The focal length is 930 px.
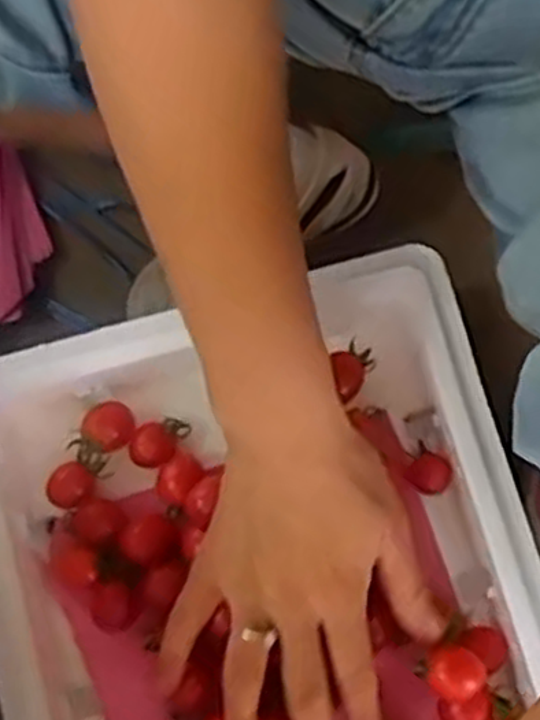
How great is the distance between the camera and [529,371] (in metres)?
0.424

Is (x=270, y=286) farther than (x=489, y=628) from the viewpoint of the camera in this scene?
No

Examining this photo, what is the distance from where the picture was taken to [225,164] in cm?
35.8

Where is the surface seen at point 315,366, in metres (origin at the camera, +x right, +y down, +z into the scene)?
(0.020, 0.003, 0.403)

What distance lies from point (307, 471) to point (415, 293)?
0.374 ft

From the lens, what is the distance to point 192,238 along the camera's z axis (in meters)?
0.367

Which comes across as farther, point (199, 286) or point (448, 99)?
point (448, 99)

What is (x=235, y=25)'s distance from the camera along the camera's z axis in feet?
1.142

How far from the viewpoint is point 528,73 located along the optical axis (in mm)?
436

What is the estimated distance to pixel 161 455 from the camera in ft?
1.594

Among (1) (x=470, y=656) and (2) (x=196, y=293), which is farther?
(1) (x=470, y=656)

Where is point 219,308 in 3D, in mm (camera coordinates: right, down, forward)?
(-20, -20, 382)

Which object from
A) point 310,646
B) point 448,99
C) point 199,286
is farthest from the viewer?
point 448,99

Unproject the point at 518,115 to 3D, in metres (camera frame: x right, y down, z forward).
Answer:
(0.116, -0.113, 0.436)

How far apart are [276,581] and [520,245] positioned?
193mm

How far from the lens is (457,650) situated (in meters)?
0.429

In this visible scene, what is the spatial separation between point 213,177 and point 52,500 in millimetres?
204

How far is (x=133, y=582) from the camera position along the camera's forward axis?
0.464 meters

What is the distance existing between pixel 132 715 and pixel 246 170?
0.275 m

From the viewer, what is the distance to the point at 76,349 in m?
0.464

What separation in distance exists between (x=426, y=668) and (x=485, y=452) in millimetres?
109

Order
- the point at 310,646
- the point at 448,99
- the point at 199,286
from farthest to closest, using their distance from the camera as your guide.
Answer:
the point at 448,99
the point at 310,646
the point at 199,286

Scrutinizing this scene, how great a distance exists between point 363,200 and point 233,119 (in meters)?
0.383
